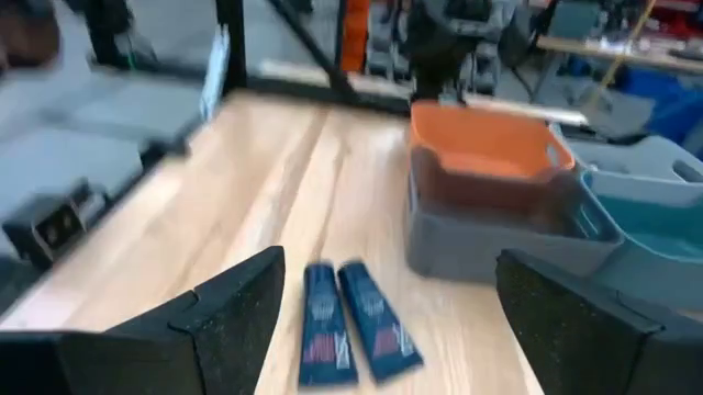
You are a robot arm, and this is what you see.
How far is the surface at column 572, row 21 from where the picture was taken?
72.2 inches
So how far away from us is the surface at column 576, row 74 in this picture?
139.2 inches
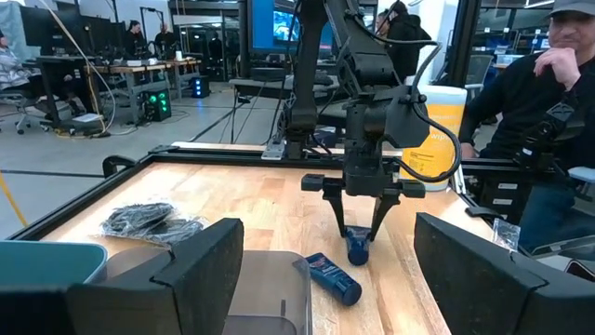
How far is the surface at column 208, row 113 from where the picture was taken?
198.6 inches
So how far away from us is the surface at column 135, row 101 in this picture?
169.7 inches
